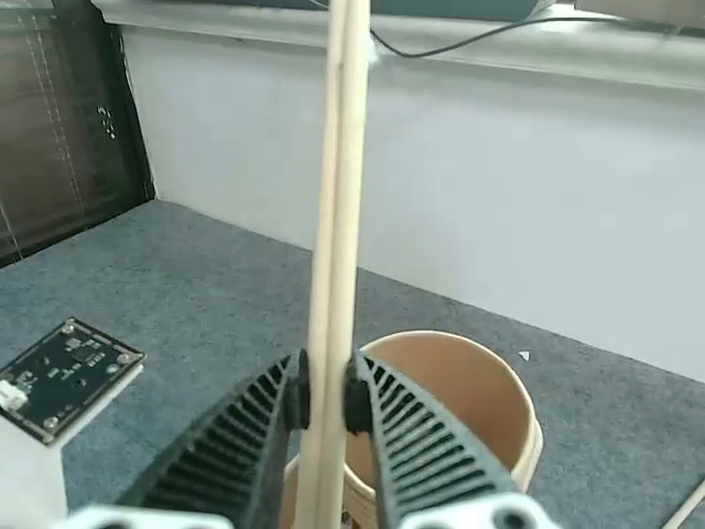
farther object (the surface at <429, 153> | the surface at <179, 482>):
The surface at <429, 153>.
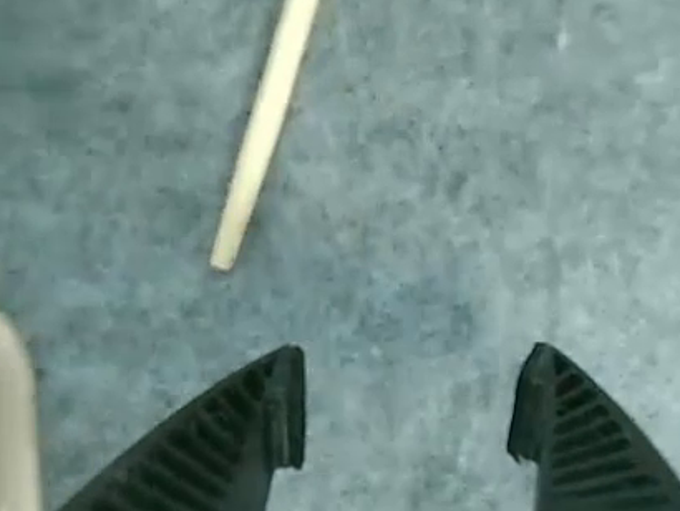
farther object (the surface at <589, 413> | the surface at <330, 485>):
The surface at <330, 485>.
